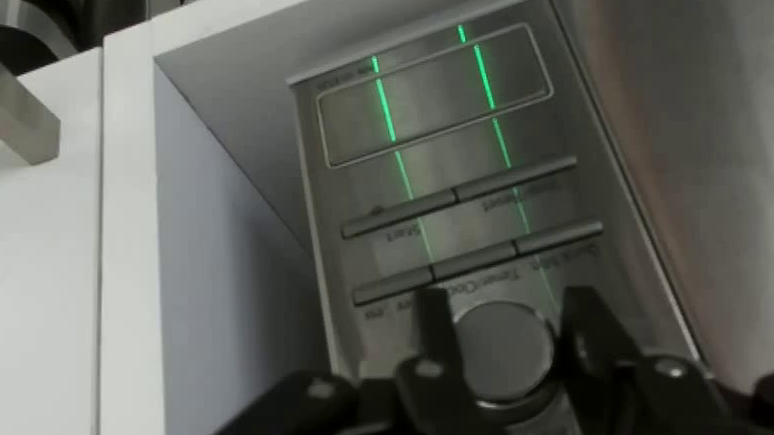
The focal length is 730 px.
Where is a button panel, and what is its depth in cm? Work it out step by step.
Pixel: (424, 111)
Endpoints: (313, 218), (621, 173)
Size in pixels = sqrt((621 - 313)^2 + (218 - 173)^2) = 311 px
Actual size ≈ 8.7 cm
Depth = focal length * actual size / size in pixels = 730 * 8.7 / 311 = 20.4 cm
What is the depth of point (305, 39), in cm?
25.3
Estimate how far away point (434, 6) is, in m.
0.248
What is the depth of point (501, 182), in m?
0.202
